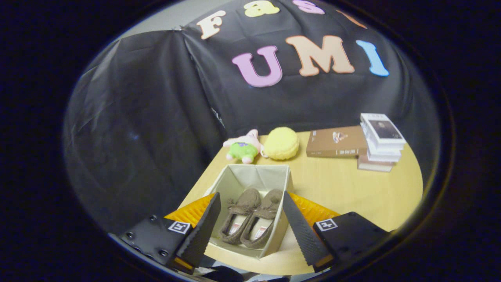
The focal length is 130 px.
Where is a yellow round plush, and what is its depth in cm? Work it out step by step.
Position in the image: (282, 140)
Edge pixels: (264, 143), (298, 143)
Size in the image = 298 - 264 = 34 px
Real size: about 15.0 cm
Depth = focal length * real size / size in the image = 130 * 15.0 / 34 = 57.4 cm
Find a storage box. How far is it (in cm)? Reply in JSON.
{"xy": [240, 176], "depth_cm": 41.0}
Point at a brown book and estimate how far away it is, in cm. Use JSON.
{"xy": [336, 142], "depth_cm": 46.5}
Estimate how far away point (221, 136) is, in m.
1.028
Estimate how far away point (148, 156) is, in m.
0.486
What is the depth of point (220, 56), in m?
0.678
